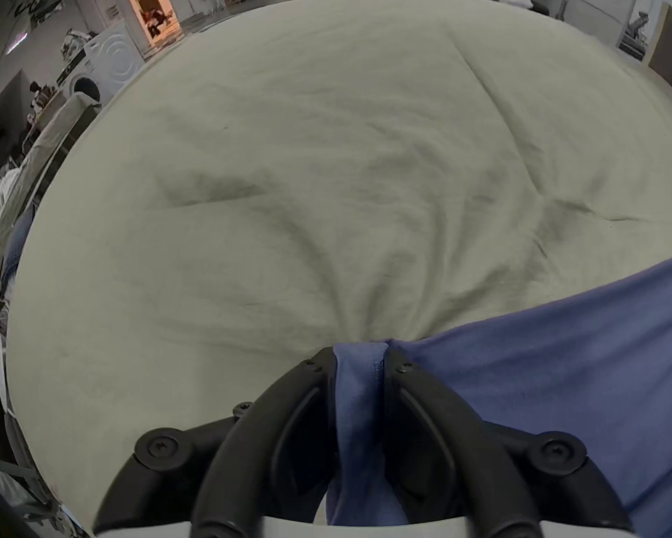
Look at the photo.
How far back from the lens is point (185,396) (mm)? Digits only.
103

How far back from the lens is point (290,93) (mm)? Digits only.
175

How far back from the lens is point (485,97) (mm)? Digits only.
140

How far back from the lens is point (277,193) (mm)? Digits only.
134

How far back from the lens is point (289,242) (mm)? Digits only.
121

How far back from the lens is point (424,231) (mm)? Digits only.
112

